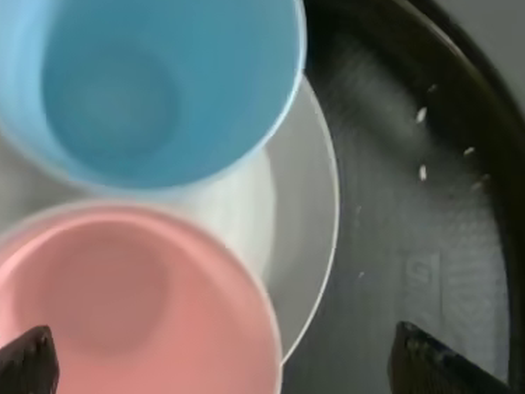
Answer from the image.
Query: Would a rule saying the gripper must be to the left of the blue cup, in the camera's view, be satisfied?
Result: no
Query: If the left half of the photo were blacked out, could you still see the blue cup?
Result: no
